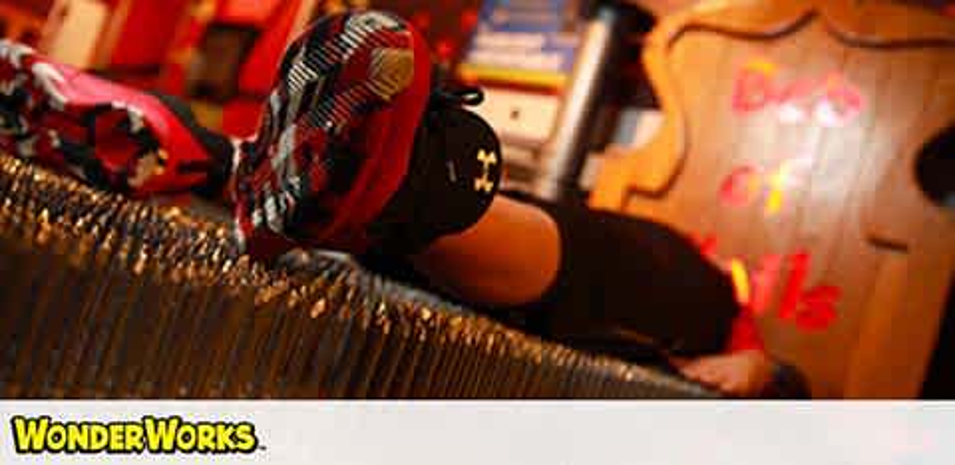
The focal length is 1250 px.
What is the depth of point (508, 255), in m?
1.134
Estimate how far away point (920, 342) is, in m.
1.730
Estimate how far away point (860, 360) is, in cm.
176.0
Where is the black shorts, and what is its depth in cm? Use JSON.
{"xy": [621, 289], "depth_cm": 131.3}
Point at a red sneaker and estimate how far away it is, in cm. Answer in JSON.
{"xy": [363, 146], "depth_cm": 91.4}
